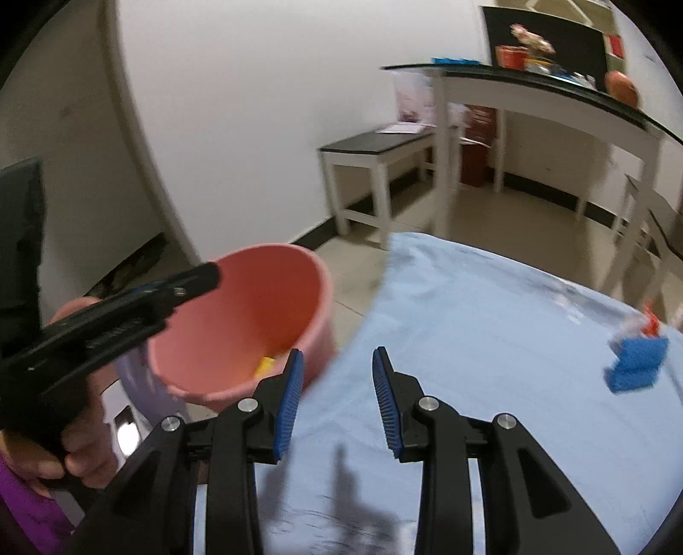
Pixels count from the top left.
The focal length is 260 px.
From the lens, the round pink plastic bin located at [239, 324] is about 39cm away.
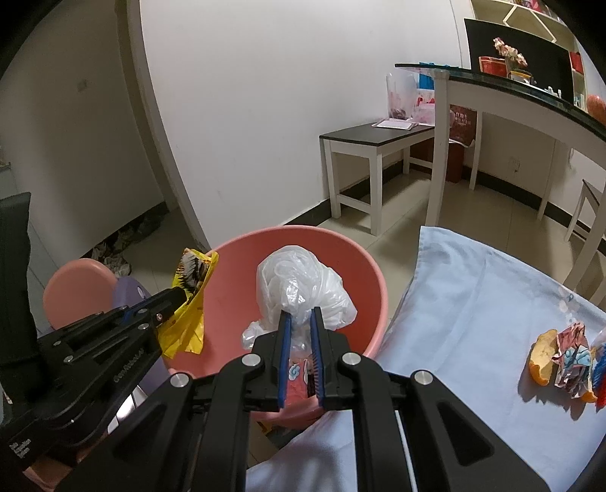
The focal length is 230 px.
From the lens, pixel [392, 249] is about 101cm away.
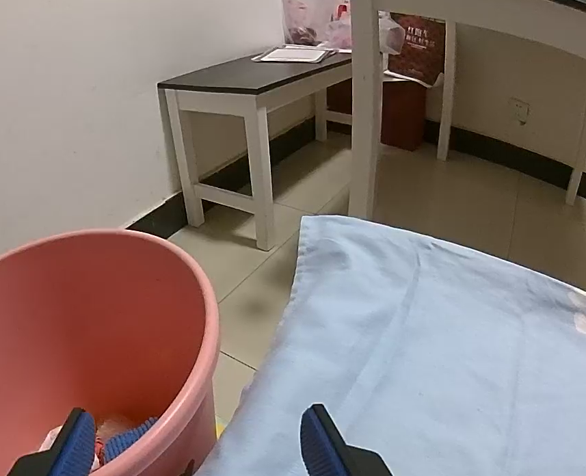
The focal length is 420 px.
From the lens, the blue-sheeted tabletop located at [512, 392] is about 22cm away.
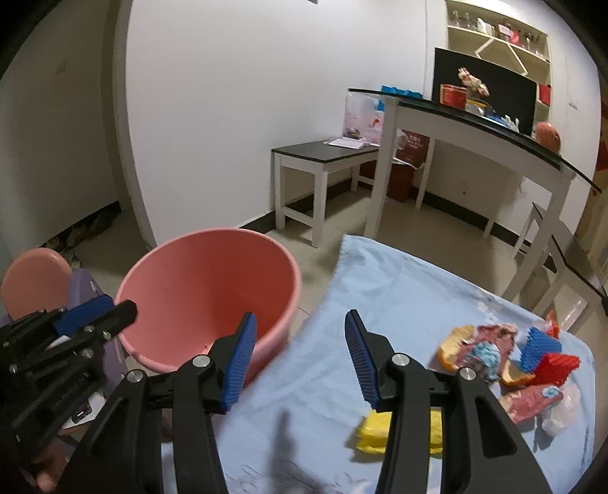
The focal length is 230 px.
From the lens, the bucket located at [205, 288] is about 35cm away.
